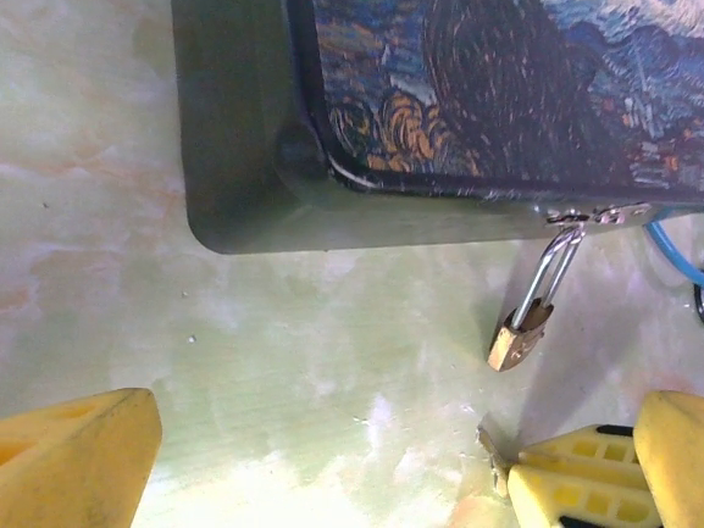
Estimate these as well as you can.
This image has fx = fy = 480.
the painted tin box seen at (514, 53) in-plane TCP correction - right: 3 cm and up: 5 cm
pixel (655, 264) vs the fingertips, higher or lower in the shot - higher
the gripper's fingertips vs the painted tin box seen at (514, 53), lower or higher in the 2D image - lower
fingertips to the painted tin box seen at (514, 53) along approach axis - 7 cm
